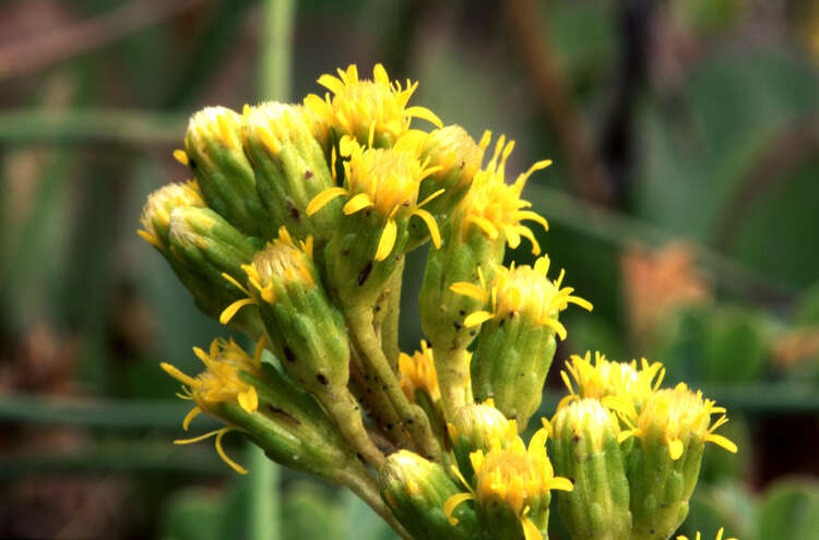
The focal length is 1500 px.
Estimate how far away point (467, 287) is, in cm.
7.2
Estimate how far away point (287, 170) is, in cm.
7.1
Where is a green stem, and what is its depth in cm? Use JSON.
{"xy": [390, 381], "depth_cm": 7.1}
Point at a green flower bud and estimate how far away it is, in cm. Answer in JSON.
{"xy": [307, 332], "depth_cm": 6.9}
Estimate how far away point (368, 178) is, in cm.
7.0
